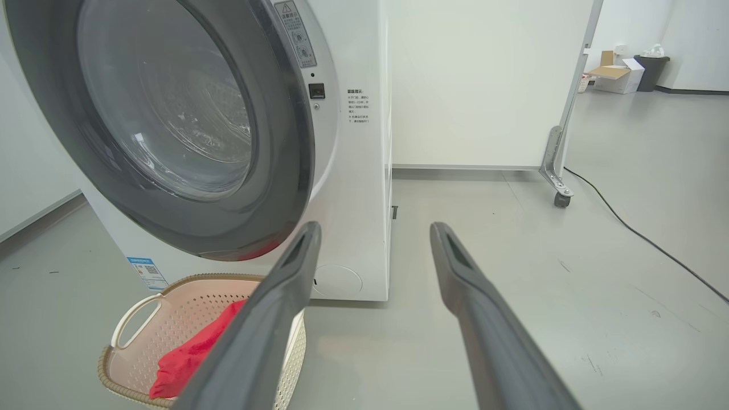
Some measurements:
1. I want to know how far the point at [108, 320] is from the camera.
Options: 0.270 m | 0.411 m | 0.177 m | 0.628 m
0.628 m
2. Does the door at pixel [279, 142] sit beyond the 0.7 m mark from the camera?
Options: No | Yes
No
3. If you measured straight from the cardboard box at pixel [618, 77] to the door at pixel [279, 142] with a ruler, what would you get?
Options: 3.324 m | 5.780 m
3.324 m
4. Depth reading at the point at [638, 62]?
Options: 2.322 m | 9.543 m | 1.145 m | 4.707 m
2.322 m
